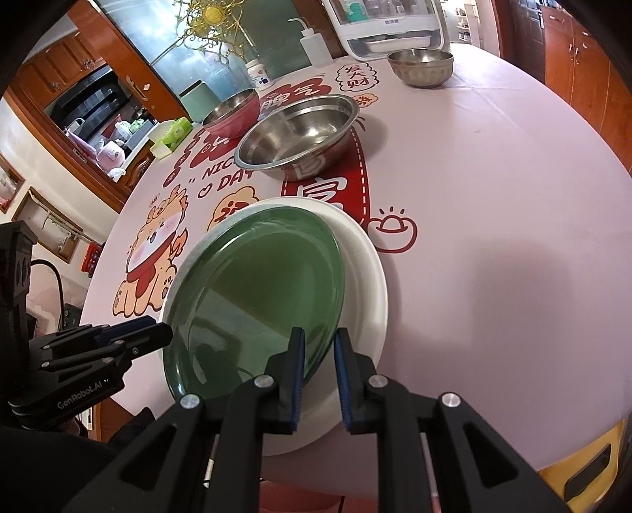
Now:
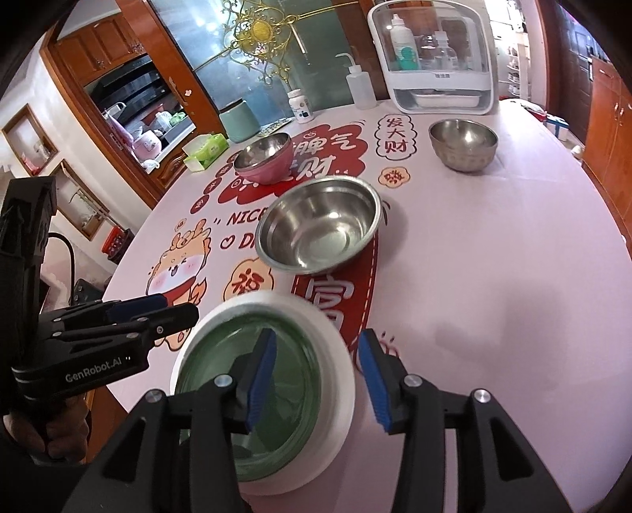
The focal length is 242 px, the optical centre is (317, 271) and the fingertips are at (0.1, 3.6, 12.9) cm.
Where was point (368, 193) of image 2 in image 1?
[342, 100]
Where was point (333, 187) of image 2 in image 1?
[308, 108]
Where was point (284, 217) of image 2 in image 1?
[265, 137]
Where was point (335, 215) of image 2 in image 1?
[314, 132]
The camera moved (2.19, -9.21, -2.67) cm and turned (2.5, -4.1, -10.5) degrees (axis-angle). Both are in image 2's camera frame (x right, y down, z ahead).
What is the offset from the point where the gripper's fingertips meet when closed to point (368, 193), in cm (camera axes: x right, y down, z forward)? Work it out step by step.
In image 1: (342, 100)
Lens distortion: too large to triangulate
Depth by eye: about 26.4 cm
Right of the camera: about 5.9 cm
Down from the camera: about -9.1 cm
Offset = (right, down, depth) - fingertips = (5.9, -9.1, 26.4) - (0.1, 3.6, 12.9) = (5.8, -12.7, 13.5) cm
Would closing now pinch that exact spot? no
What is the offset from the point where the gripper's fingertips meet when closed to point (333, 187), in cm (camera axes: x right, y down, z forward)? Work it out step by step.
In image 1: (308, 108)
Lens distortion: too large to triangulate
Depth by eye: about 30.2 cm
Right of the camera: about 2.2 cm
Down from the camera: about -11.0 cm
Offset = (right, down, depth) - fingertips = (2.2, -11.0, 30.2) - (0.1, 3.6, 12.9) = (2.1, -14.6, 17.3) cm
Would closing now pinch that exact spot? no
